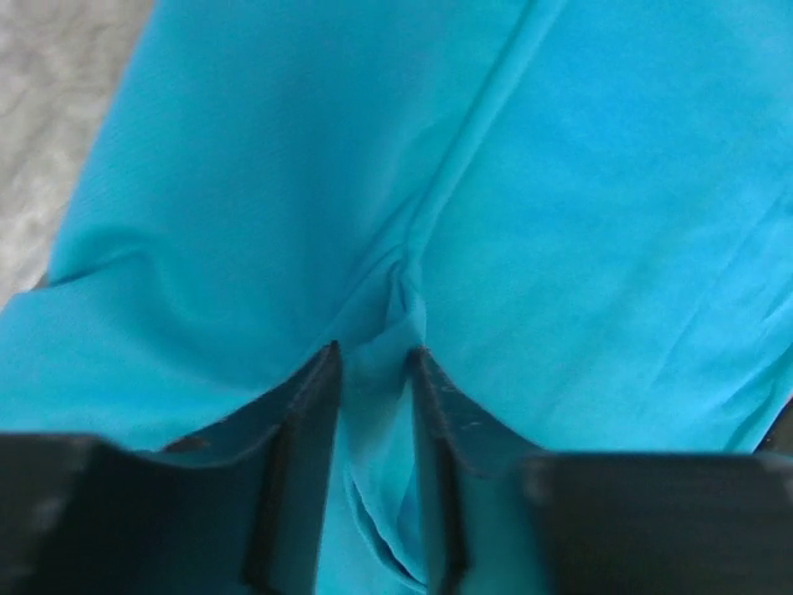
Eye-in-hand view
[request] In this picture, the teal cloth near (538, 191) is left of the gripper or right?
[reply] Should be right.
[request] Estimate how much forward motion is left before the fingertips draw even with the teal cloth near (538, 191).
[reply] 6.5 cm.
